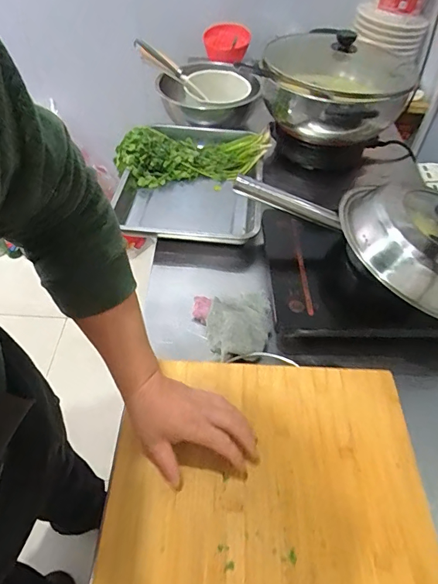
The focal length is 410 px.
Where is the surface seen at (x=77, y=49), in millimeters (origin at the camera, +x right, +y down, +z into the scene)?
(-445, -764, 1300)

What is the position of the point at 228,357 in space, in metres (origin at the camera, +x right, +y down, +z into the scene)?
(0.014, 0.096, 0.604)

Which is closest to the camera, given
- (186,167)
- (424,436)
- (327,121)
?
(424,436)

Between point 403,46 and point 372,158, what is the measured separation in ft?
0.924

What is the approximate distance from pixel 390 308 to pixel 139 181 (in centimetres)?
56.7

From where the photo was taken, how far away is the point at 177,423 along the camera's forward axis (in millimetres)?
467

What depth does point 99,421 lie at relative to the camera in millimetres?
1229

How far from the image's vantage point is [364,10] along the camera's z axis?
1.097 meters

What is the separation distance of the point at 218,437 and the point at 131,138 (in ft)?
2.209

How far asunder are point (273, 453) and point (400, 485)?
154 mm

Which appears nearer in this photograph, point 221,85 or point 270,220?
point 270,220

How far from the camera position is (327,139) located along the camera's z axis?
0.872 m

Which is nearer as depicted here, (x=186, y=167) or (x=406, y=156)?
(x=186, y=167)

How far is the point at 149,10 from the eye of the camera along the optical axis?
1.279 meters

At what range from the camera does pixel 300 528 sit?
45.8cm

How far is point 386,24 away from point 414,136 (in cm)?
34.4

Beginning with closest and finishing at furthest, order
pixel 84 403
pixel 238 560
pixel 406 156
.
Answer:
1. pixel 238 560
2. pixel 406 156
3. pixel 84 403

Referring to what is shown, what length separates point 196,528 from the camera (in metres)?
0.456

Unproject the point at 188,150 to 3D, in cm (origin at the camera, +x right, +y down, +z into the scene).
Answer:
(-6.8, -31.7, 92.4)

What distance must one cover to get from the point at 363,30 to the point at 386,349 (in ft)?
3.111

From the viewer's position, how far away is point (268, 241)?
0.759m

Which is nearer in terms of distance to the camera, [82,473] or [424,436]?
[424,436]

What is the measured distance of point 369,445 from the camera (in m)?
0.521
